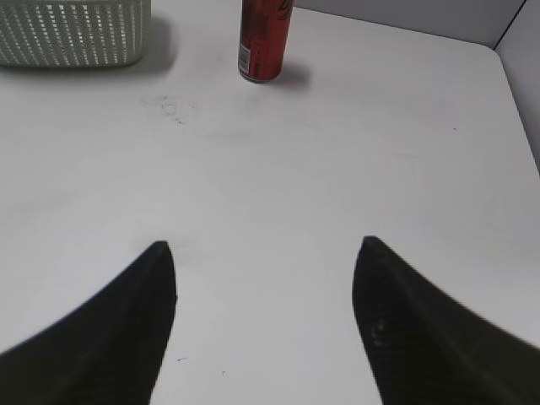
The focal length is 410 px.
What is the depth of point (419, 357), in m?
0.079
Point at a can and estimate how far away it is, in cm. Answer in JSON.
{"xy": [265, 17], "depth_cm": 43.8}
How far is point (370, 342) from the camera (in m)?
0.109
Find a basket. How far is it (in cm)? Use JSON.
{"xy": [44, 33], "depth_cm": 42.6}
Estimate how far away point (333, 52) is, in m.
0.563
